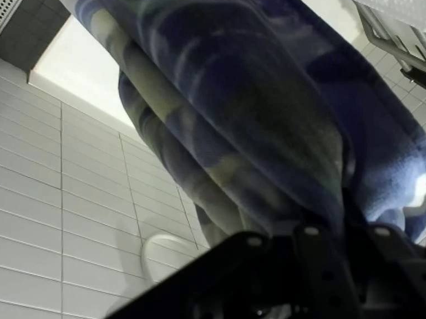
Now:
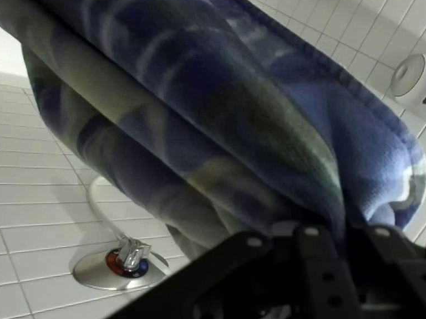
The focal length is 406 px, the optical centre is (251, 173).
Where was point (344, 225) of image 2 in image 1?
on the gripper
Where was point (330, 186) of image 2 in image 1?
moved
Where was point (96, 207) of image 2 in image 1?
[145, 263]
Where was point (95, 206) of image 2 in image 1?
[144, 261]
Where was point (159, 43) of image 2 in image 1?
moved
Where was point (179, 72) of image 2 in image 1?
moved
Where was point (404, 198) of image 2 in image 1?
moved
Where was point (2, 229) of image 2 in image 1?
[64, 256]
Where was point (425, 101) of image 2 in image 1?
out of view
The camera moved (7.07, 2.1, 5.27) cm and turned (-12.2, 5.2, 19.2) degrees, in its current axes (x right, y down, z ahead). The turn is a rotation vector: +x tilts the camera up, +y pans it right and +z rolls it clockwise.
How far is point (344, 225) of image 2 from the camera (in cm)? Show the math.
Match in image 1: it moves with the camera, so can't triangulate
Estimated depth: about 14.0 cm
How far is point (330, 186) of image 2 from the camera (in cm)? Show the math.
Match in image 1: it moved, so can't triangulate
Estimated depth: about 13.6 cm
